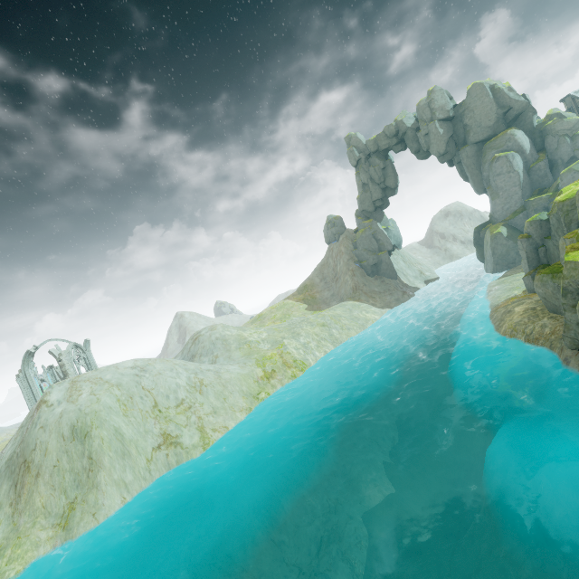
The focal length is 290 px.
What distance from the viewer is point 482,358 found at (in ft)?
69.4

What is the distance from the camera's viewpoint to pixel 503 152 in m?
39.0

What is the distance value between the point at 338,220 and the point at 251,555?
170 ft

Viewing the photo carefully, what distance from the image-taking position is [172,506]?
64.5 ft

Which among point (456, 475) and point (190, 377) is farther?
point (190, 377)

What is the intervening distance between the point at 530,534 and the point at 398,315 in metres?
32.2

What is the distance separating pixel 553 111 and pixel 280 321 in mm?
46513

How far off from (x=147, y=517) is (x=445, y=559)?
17.6m

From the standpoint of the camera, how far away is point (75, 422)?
20.1 meters

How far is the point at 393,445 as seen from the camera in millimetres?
24625

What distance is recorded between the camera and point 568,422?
12.3m

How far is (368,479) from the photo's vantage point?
778 inches

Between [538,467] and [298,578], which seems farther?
[298,578]

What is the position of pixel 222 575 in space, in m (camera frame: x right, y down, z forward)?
(-3.56, 15.14, 15.30)

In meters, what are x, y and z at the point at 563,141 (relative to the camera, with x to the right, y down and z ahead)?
(33.91, -18.33, 35.88)

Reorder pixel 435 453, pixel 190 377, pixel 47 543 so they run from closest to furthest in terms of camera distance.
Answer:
pixel 47 543, pixel 435 453, pixel 190 377

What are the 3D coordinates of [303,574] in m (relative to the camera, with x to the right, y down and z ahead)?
(0.76, 15.49, 15.77)

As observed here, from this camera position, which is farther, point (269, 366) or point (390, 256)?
point (390, 256)

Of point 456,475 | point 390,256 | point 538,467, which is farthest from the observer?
point 390,256

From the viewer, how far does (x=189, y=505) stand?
63.9ft

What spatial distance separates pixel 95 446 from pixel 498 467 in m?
23.8

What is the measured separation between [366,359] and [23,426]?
30.5 meters

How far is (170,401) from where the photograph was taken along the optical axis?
24031 mm
